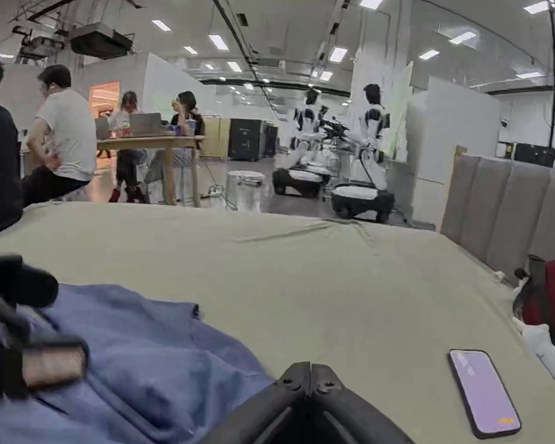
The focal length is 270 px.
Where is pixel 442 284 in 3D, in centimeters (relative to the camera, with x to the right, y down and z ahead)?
(39.3, 14.4, 53.7)

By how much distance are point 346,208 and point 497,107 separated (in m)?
2.230

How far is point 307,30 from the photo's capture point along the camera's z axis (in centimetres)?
622.7

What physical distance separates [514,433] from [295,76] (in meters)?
8.676

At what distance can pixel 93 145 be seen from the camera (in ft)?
4.834

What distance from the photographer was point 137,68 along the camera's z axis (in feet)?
18.075

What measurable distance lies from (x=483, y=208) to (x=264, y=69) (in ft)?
27.401

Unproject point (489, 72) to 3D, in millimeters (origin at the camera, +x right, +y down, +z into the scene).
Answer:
(5529, -4342, 4926)

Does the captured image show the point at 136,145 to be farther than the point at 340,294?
Yes

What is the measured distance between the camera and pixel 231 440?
5.6 cm

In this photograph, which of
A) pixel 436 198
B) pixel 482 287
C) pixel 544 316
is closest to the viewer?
pixel 544 316

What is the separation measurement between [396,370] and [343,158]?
3.748 metres

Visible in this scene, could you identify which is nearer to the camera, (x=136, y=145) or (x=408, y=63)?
(x=136, y=145)

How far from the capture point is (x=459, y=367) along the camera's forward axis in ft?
0.916

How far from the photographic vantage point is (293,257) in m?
0.640

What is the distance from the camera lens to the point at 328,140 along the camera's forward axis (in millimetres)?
3609

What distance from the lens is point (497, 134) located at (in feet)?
7.395

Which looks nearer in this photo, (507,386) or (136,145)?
(507,386)

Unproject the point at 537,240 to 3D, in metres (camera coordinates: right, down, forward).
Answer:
(0.646, 0.028, 0.444)

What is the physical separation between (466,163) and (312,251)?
0.686m

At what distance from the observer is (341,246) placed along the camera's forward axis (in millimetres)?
736

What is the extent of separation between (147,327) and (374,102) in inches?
116.28

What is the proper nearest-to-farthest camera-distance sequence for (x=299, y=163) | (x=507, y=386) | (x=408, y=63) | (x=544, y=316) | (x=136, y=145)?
(x=507, y=386) < (x=544, y=316) < (x=136, y=145) < (x=299, y=163) < (x=408, y=63)
